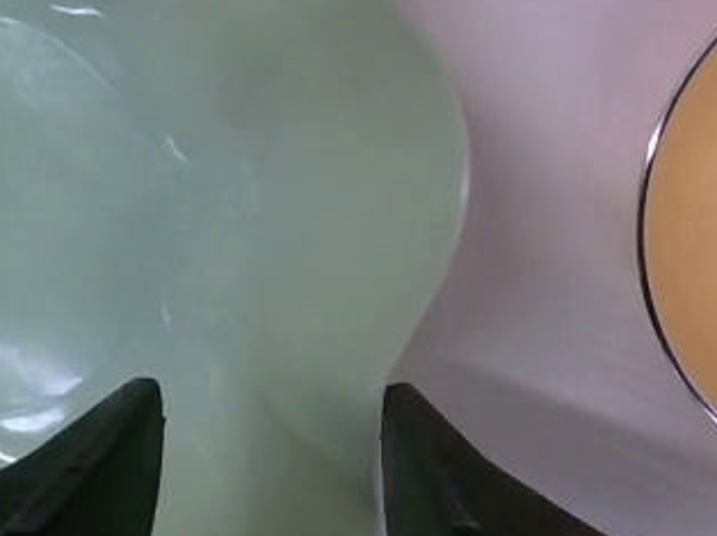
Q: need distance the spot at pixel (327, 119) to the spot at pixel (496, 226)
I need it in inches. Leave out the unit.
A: 1.7
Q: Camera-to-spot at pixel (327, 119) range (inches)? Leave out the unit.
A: 7.2
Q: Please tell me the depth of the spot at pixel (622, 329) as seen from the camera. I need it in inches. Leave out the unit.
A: 7.5
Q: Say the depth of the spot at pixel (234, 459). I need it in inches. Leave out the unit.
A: 7.5
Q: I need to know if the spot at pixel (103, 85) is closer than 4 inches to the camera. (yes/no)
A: No
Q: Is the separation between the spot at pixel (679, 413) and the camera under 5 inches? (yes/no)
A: No
